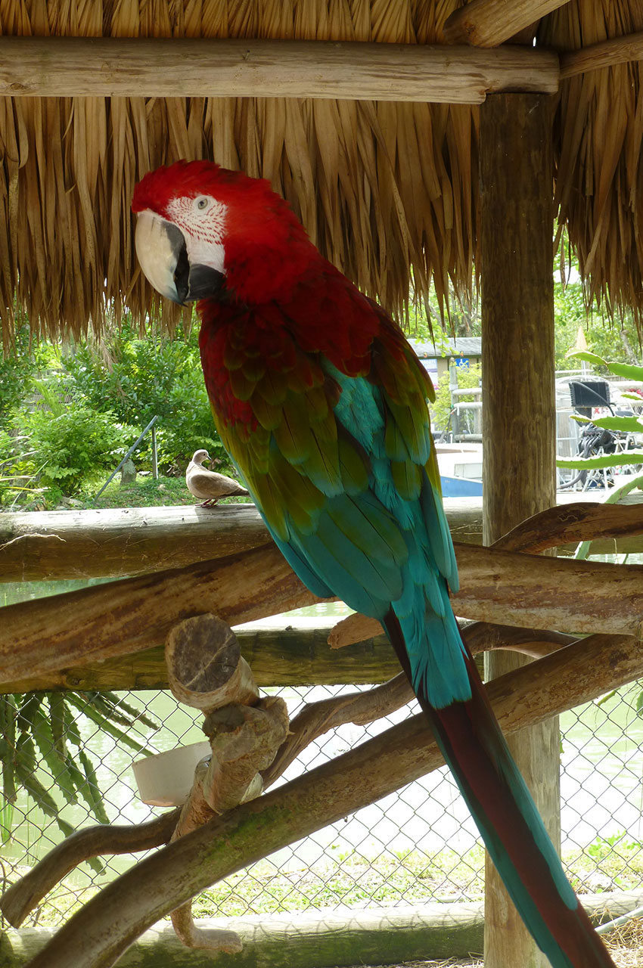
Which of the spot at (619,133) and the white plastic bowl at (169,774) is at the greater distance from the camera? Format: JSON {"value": "spot at (619,133)"}
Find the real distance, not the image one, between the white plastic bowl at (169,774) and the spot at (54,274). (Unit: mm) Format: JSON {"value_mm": 926}
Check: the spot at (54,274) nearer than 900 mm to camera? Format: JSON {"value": false}
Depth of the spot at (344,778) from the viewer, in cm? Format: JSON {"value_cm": 125.7}
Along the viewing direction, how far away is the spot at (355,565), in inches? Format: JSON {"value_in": 47.1}
